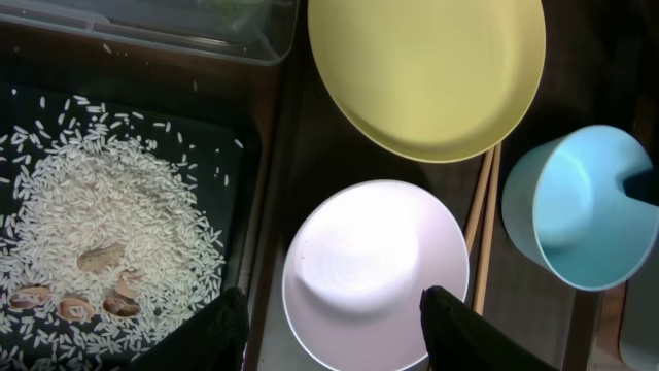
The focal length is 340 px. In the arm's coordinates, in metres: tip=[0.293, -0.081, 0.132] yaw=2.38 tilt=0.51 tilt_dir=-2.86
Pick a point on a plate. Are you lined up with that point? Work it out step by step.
Plate: pixel (428, 65)
Where the gripper would land: (274, 231)
Offset right in the image ~ 0.112 m
Offset up in the image ~ 0.123 m
Image right, in the arm's axes = (cos(yaw), sin(yaw)) = (cos(2.38), sin(2.38)) = (-0.724, 0.690)
Image up, in the arm's axes = (-sin(yaw), cos(yaw)) = (-0.690, -0.724)
Move = offset right * image right + offset up * image up = 0.112 * (-0.724, 0.690) + 0.123 * (-0.690, -0.724) = (-0.166, -0.012) m
Goal = tip + move = (0.293, -0.081) + (-0.166, -0.012) = (0.127, -0.093) m
Distance to move = sqrt((-0.166)**2 + (-0.012)**2) = 0.166 m
Lined up (within 0.02 m)? 0.166 >= 0.02, so no
